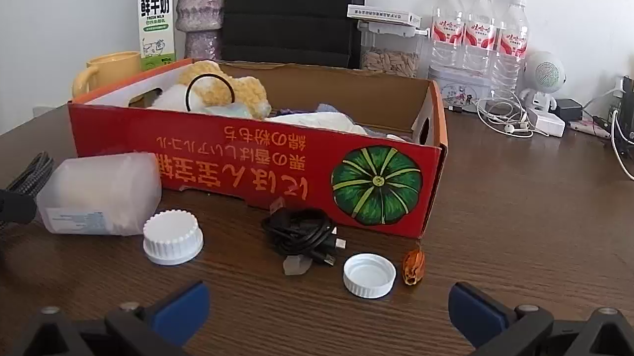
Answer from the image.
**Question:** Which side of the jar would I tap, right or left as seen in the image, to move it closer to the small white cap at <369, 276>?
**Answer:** Left

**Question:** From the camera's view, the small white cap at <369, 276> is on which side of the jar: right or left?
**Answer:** Right

